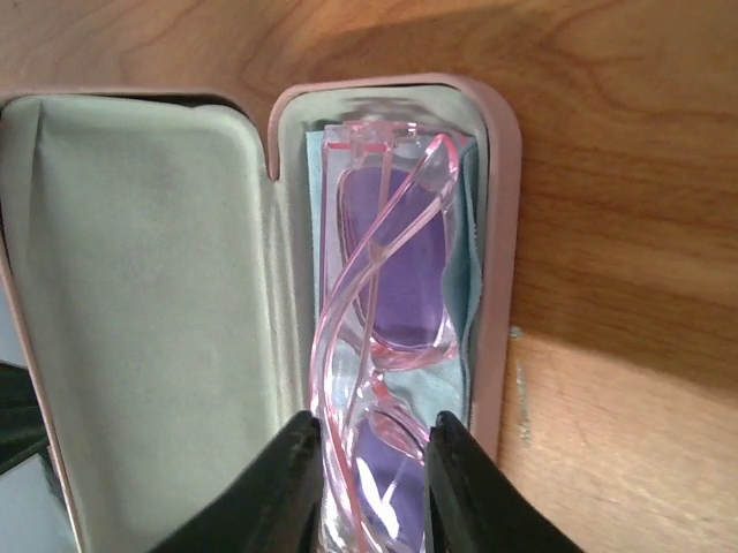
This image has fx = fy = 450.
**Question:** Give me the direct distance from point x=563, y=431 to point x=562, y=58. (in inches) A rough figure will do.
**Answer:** 3 in

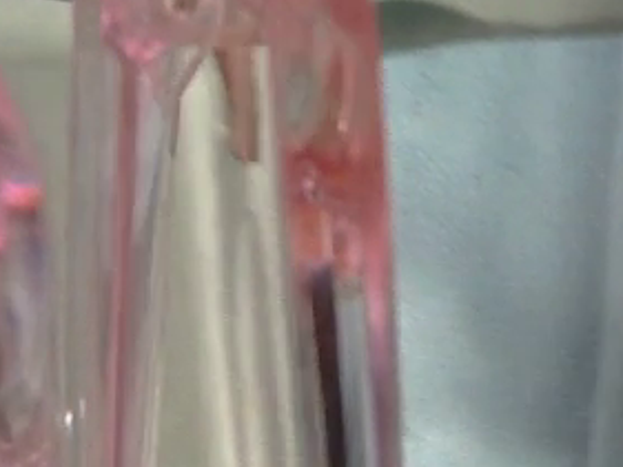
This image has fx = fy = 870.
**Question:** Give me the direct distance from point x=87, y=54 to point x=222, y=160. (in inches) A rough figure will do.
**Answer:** 1 in

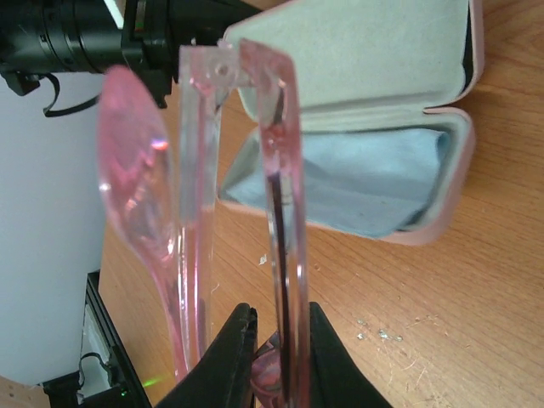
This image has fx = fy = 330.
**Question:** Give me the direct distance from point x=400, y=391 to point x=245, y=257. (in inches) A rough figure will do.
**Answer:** 6 in

